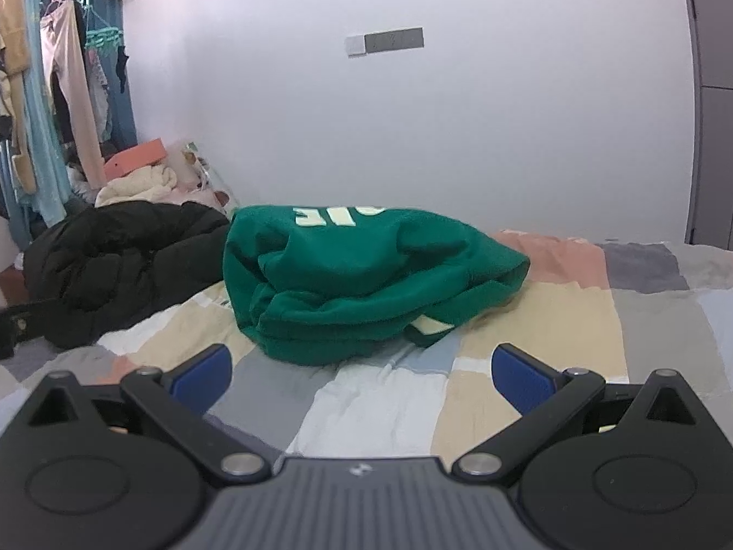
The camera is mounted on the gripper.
1. For someone standing behind the camera and looking the same way, is the bed cover near (621, 310) to their right or left?
right
2. Is less or more of the black garment near (111, 266) found on the photo's left half than on its right half?
more
3. Would the bed cover near (621, 310) be left of centre in a horizontally flipped copy of this image?
yes
